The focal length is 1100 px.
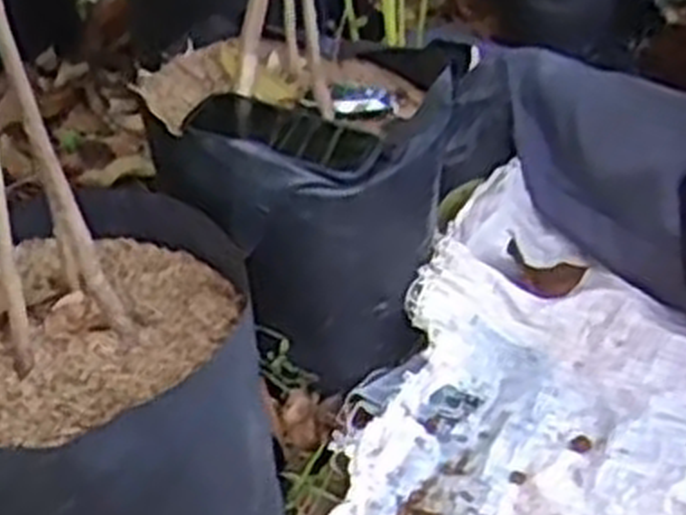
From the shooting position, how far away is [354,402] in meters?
0.955

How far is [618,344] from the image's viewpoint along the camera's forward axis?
0.991 meters

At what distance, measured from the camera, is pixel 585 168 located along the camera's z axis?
1115mm

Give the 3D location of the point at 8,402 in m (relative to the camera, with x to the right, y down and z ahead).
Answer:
(-0.217, 0.093, 0.699)

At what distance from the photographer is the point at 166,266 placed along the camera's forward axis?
0.804 meters

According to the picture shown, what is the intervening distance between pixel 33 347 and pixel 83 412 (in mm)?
64

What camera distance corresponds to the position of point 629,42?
1.487 m

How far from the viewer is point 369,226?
0.916 meters

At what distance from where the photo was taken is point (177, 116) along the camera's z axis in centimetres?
91.2

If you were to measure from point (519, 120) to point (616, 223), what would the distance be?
18.3cm

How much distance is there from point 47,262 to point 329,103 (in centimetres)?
29.2

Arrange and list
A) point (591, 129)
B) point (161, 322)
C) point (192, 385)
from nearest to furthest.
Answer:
point (192, 385), point (161, 322), point (591, 129)

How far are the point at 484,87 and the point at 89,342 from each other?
580mm

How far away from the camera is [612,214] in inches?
42.60

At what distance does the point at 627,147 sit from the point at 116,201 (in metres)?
0.511

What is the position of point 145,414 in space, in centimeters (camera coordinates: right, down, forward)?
(-11.6, 9.2, 63.6)

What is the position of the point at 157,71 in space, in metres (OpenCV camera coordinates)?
(-0.163, -0.163, 0.964)

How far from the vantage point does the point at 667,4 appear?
5.068 feet

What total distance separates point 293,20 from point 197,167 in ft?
0.655

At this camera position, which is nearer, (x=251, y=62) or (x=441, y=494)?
(x=441, y=494)

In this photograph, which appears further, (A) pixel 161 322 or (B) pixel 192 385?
(A) pixel 161 322

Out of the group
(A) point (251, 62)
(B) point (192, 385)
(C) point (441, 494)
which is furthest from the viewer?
(A) point (251, 62)

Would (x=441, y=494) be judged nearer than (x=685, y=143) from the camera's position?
Yes
